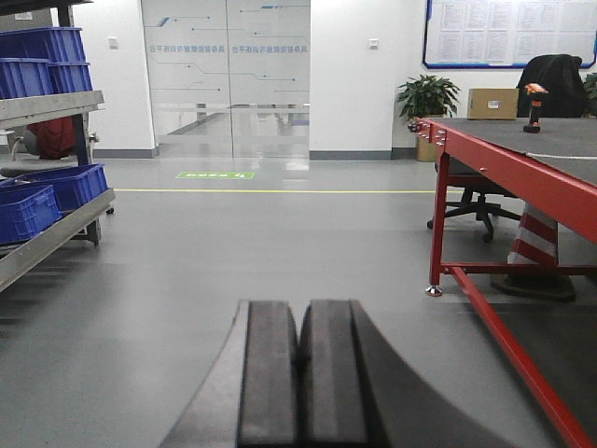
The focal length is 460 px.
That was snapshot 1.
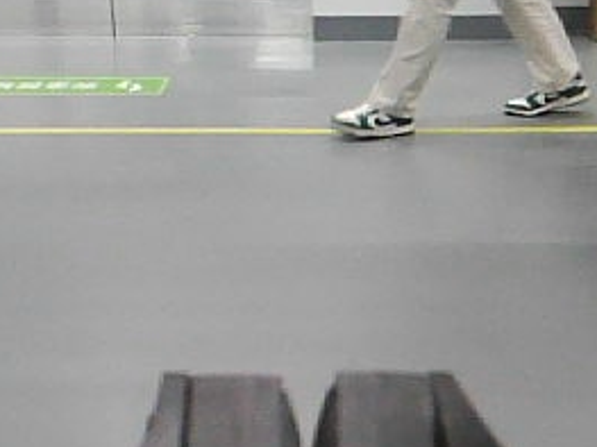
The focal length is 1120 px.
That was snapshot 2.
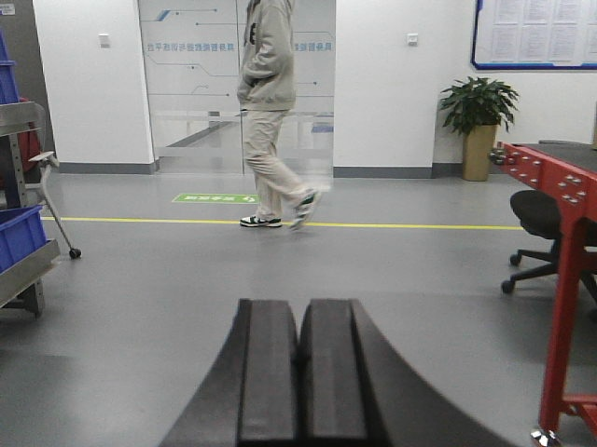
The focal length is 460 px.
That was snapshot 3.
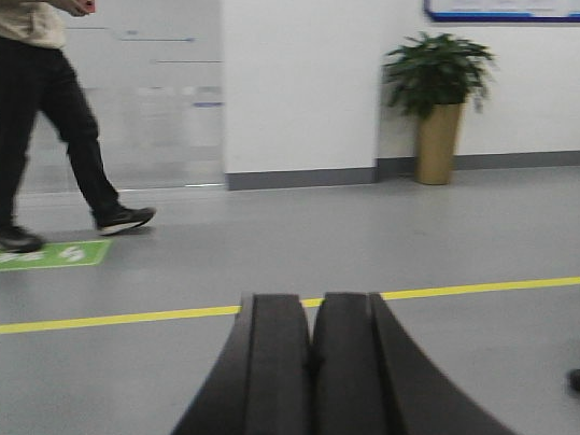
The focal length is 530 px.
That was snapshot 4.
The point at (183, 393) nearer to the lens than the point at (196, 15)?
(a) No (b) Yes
b
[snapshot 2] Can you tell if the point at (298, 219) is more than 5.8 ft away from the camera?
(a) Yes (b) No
a
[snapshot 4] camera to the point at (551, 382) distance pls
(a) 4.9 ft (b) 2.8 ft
a
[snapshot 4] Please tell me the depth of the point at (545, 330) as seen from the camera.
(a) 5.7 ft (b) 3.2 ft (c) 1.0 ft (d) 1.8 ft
a
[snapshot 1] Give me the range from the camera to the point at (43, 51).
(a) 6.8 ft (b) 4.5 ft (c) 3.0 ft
a
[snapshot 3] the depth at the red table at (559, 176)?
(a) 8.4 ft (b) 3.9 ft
b
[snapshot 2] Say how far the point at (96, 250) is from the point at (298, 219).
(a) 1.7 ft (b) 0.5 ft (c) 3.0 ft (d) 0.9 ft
a
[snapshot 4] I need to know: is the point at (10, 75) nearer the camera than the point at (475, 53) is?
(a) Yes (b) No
a
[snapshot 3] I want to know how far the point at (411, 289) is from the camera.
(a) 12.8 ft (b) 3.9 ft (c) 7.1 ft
c
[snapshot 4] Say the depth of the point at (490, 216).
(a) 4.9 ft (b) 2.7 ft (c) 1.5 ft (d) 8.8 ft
d
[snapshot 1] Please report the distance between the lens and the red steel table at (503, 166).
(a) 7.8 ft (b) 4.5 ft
b
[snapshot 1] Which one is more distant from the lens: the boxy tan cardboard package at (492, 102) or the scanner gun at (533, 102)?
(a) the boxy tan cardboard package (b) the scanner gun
a
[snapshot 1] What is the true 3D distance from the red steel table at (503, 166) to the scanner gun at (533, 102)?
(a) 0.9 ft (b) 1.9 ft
b
